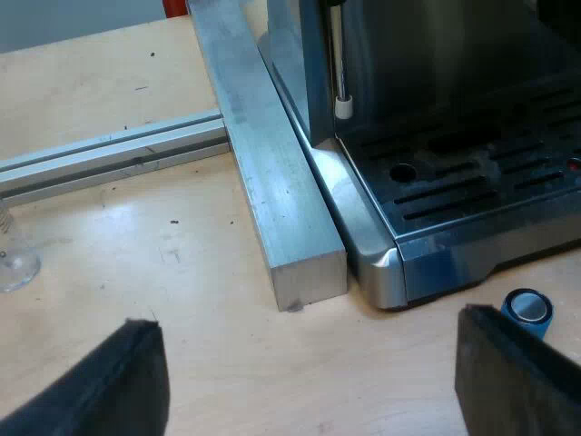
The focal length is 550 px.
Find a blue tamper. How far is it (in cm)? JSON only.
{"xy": [527, 311], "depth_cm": 29.1}
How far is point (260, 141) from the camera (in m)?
0.431
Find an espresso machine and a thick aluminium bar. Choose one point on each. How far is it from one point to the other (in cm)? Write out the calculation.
Espresso machine: pixel (436, 182), depth: about 37.7 cm
Thick aluminium bar: pixel (263, 173), depth: about 40.7 cm
Gap across the image: about 12.0 cm
Depth gap = 40.7 - 37.7 = 3.0 cm
Straight-line distance = sqrt(gap across the image^2 + depth gap^2) = sqrt(12.0^2 + 3.0^2) = 12.4 cm
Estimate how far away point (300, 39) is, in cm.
36.5
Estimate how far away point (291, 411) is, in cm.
33.8
